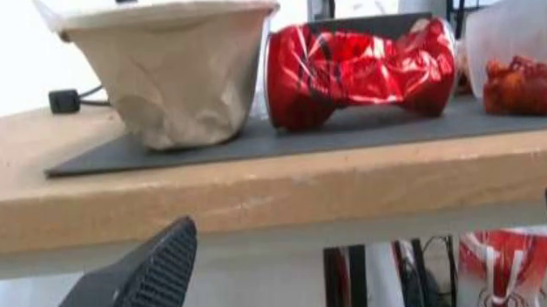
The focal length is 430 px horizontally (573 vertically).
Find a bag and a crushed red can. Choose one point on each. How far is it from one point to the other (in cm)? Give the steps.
Bag: pixel (503, 263), depth ≈ 140.3 cm
Crushed red can: pixel (322, 72), depth ≈ 30.3 cm
Gap across the image ≈ 62.1 cm
Depth gap = 140.3 - 30.3 = 110.0 cm
Distance = √(gap across the image² + depth gap²) = √(62.1² + 110.0²) = 126.3 cm
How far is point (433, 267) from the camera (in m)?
1.816
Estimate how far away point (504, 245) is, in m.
1.409
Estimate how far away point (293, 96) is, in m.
0.288
